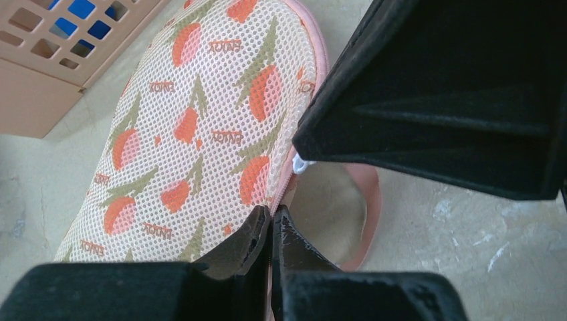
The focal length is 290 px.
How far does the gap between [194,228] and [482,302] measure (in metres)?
0.19

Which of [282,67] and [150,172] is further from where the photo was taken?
[150,172]

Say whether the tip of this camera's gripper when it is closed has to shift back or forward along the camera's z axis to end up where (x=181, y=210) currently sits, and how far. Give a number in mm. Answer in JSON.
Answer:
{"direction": "forward", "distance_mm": 27}

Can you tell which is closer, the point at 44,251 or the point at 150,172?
the point at 150,172

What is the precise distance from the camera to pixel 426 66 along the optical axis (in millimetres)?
71

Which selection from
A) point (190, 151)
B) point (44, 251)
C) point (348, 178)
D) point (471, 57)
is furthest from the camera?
point (44, 251)

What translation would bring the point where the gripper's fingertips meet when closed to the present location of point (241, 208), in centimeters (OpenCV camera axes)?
(-1.8, 0.1, 1.2)

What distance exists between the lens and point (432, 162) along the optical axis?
89 millimetres

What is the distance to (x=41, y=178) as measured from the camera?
26.3cm

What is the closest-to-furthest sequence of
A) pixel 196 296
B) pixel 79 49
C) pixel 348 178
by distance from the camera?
1. pixel 196 296
2. pixel 348 178
3. pixel 79 49

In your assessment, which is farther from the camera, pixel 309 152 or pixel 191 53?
pixel 191 53

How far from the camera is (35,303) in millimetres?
30

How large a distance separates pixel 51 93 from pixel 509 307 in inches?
14.62

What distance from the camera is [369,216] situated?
0.657 feet

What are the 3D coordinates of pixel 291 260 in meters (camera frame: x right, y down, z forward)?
(0.001, 0.026, 0.078)

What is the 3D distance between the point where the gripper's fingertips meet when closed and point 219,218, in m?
0.04

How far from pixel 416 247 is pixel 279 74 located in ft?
0.47

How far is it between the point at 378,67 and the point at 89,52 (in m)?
0.26

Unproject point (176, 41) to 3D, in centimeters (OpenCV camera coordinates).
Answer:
(-7.1, -7.8, 18.4)

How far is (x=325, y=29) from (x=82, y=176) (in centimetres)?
24.2

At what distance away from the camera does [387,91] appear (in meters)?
0.08

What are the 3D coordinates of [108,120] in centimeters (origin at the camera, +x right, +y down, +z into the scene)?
(-15.7, -3.8, 25.1)

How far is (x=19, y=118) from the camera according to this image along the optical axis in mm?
232

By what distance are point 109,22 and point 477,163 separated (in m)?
0.27

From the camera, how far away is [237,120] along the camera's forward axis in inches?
6.54

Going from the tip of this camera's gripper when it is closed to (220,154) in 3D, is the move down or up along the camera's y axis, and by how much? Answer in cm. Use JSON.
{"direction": "up", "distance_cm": 2.9}

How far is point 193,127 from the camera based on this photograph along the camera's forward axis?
0.18m
